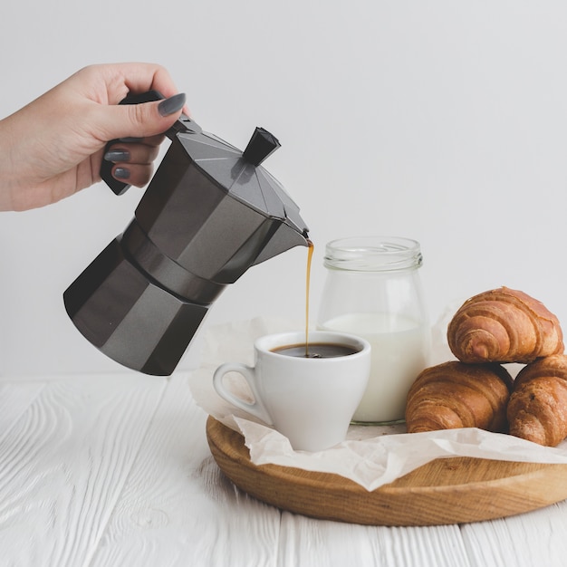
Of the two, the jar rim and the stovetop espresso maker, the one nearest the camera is the stovetop espresso maker.
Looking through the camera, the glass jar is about 74.5 cm away.
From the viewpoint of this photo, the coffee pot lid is 64.4 cm away.
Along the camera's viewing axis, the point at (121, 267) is 66.5 cm out.
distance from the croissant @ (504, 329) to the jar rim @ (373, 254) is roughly 11.1 cm
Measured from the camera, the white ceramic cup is 67.3 cm away.
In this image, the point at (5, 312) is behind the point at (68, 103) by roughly 28.1 cm.
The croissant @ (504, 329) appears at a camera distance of 68.8 cm.
